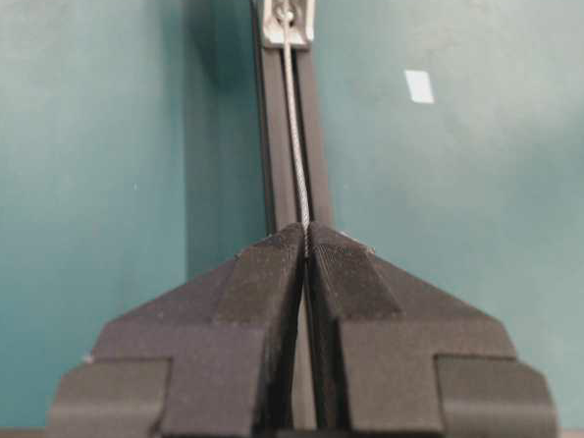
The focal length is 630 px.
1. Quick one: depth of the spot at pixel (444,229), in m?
It's about 0.252 m away.
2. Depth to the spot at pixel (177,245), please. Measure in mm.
It's 228 mm away.
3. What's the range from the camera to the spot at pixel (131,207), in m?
About 0.232 m.
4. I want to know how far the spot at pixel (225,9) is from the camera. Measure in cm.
It's about 28.3 cm away.
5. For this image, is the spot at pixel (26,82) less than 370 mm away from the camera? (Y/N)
Y
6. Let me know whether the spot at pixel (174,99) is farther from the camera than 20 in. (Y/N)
N
